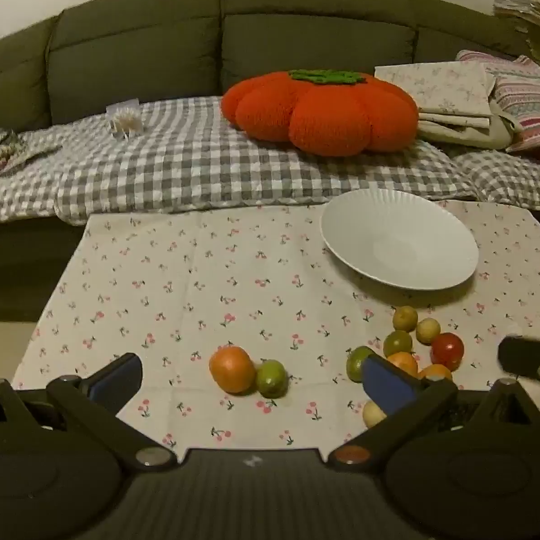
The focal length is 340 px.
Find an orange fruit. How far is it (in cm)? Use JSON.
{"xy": [232, 370], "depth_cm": 27.8}
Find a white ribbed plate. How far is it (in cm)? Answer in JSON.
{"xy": [398, 239], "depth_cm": 44.1}
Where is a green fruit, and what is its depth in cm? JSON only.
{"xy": [398, 341], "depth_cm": 30.1}
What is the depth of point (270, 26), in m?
0.784
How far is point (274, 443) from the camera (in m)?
0.257
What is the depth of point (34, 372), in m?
0.305
